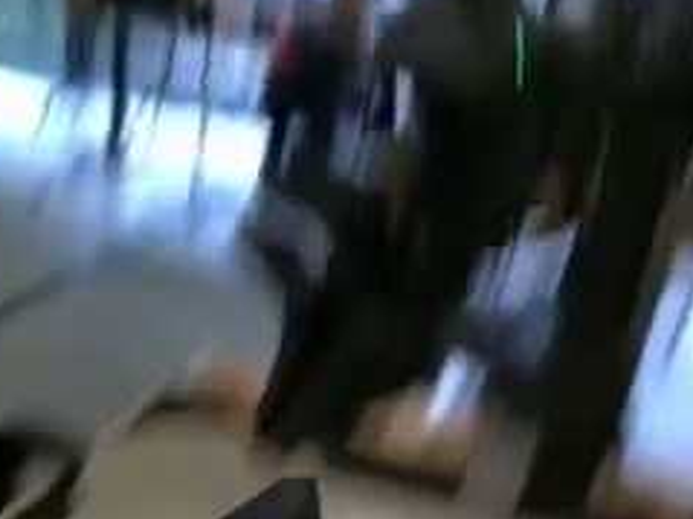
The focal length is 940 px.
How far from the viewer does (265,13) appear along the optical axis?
164.97 inches

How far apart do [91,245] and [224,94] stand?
949 millimetres

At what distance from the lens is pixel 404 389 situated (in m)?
0.447

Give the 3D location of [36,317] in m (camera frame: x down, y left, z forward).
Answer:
(0.197, 1.012, 3.174)

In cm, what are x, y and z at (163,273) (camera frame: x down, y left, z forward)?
(6.3, 69.2, 368.7)

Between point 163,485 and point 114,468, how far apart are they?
46mm

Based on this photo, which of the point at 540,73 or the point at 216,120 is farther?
the point at 216,120

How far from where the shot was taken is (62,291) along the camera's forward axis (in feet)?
11.151

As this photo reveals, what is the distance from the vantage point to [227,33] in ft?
13.993

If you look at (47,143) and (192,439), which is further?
(47,143)

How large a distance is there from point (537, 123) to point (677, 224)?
0.307m

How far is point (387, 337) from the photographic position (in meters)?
0.434

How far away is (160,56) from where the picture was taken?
4.389m

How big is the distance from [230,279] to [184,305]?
0.363 metres

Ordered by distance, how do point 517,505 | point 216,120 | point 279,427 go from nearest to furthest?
1. point 279,427
2. point 517,505
3. point 216,120

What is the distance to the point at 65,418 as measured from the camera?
8.366ft

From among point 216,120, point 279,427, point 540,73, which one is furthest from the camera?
point 216,120

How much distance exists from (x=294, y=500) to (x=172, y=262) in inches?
149.73

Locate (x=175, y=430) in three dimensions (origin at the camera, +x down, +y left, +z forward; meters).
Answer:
(0.159, 0.157, 0.873)

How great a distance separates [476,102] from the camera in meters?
0.407

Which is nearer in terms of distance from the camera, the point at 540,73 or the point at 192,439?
the point at 540,73

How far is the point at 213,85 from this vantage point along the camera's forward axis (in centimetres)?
435.0

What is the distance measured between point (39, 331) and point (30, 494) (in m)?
2.429
